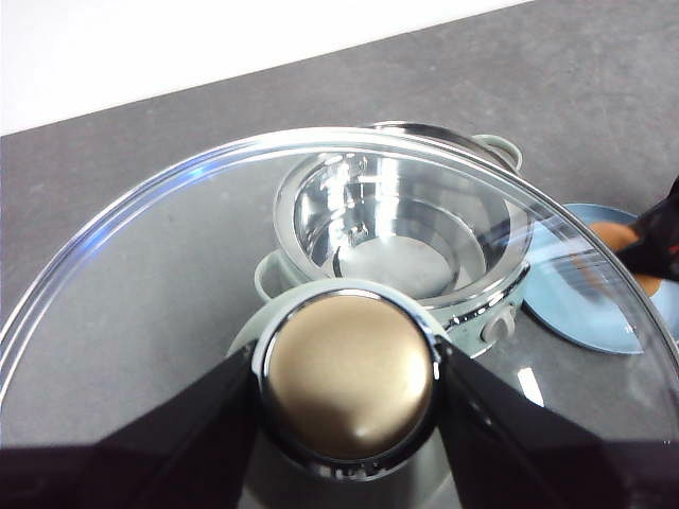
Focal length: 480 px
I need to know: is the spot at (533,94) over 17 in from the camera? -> yes
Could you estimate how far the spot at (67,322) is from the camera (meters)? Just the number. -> 0.528
